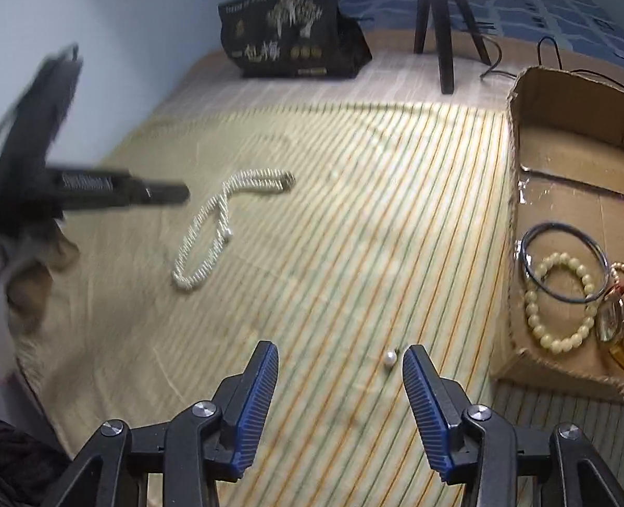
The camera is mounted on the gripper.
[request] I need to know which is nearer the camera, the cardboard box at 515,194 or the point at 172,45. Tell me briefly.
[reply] The cardboard box at 515,194, I think.
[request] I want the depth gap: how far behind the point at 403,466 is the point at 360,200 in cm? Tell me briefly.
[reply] Approximately 11.3 cm.
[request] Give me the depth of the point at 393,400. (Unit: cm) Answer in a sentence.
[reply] I'd say 17.0 cm.
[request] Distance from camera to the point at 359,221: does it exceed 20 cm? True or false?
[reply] True
